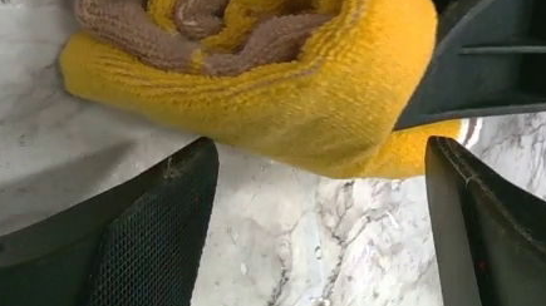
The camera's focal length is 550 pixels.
Prompt: How far must I translate sideways so my jaws align with the towel located at column 254, row 39 in centimetres?
Response: 1.3 centimetres to the left

